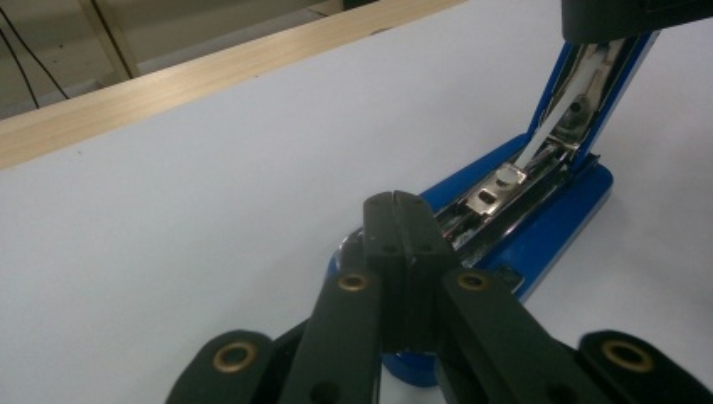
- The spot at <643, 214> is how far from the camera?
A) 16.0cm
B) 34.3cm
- A)
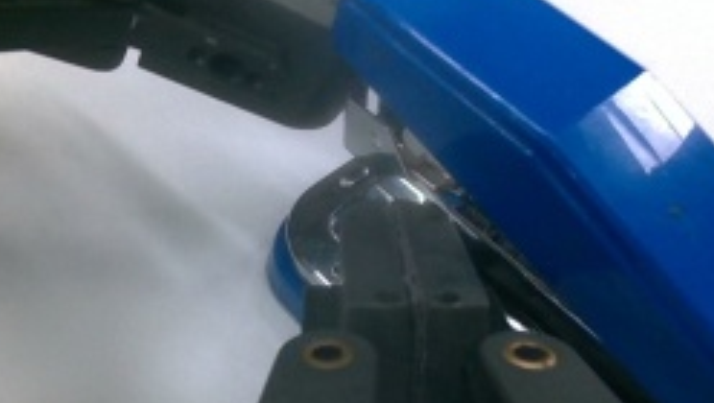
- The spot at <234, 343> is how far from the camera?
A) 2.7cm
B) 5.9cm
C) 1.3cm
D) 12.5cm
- D)
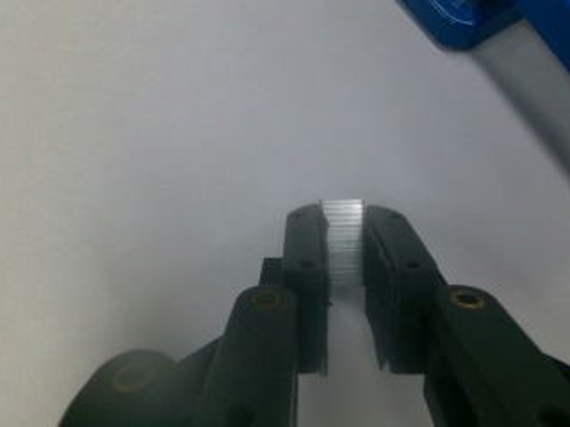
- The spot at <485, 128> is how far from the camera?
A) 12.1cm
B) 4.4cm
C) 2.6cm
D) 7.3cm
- A)
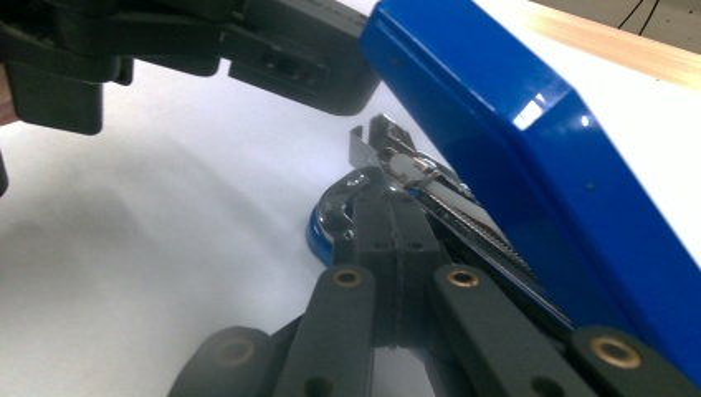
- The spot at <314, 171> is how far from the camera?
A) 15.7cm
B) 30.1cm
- A)
